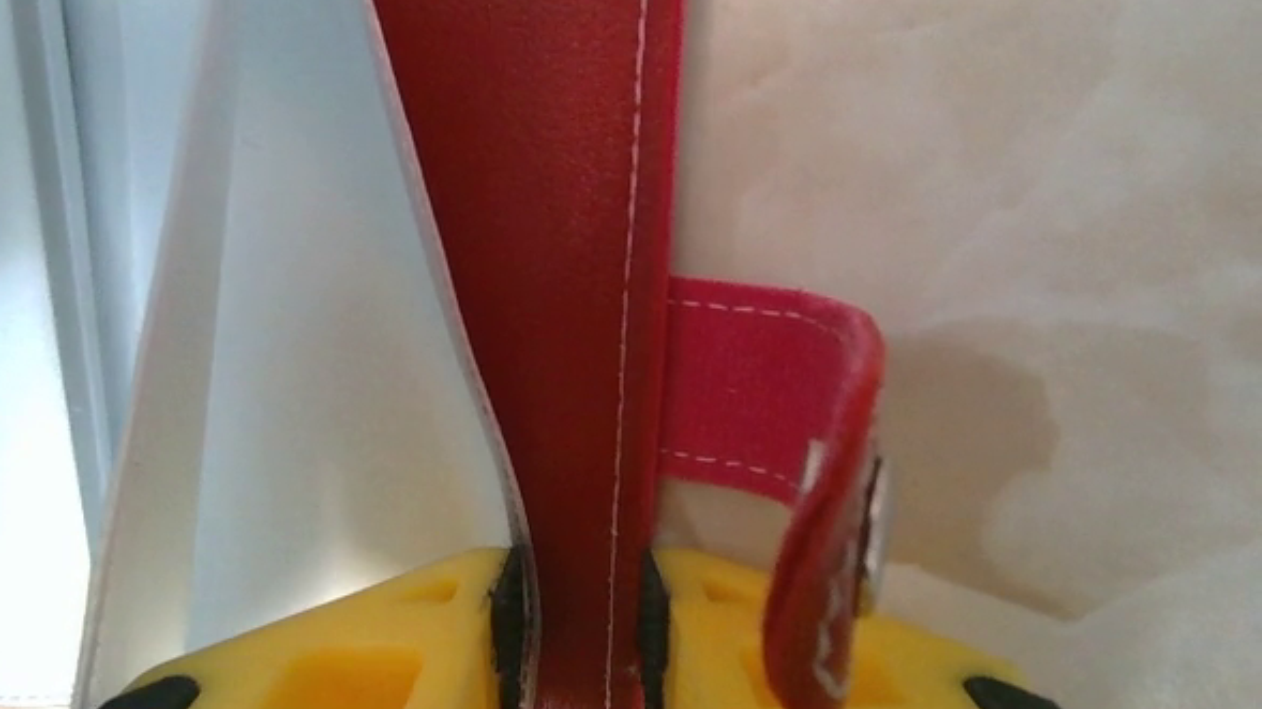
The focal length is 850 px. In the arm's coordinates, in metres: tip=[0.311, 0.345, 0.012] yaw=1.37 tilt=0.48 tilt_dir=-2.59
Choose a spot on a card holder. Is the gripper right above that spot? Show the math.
Card holder: at (536, 69)
Spot straight below the gripper: (582, 588)
Offset right in the image ~ -0.004 m
Offset up in the image ~ 0.056 m
Image right, in the arm's axes = (cos(yaw), sin(yaw)) = (cos(1.37), sin(1.37)) = (0.199, 0.980)
Image up, in the arm's axes = (-sin(yaw), cos(yaw)) = (-0.980, 0.199)
Move = offset right * image right + offset up * image up = -0.004 * (0.199, 0.980) + 0.056 * (-0.980, 0.199) = (-0.056, 0.007) m
Goal = tip + move = (0.311, 0.345) + (-0.056, 0.007) = (0.255, 0.352) m
Length of the move = sqrt((-0.056)**2 + 0.007**2) = 0.056 m
Lined up (within 0.02 m)? 0.056 >= 0.02, so no
